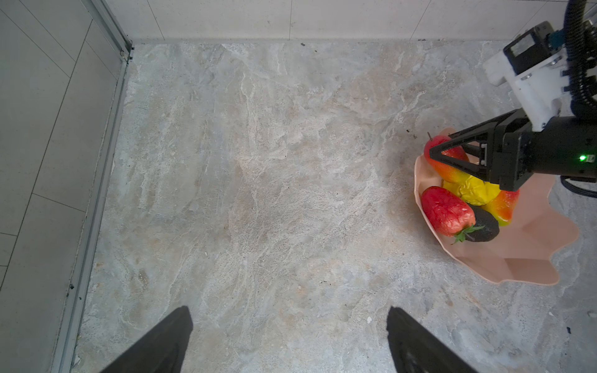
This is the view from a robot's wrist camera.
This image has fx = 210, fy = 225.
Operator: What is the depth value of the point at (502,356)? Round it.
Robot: about 0.32 m
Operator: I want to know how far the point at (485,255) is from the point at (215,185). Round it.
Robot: about 0.46 m
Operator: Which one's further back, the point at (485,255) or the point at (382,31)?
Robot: the point at (382,31)
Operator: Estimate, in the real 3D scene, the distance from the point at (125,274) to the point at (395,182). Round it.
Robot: about 0.46 m
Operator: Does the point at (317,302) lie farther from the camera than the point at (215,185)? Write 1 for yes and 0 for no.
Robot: 0
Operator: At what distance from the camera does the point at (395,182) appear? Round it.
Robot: about 0.39 m
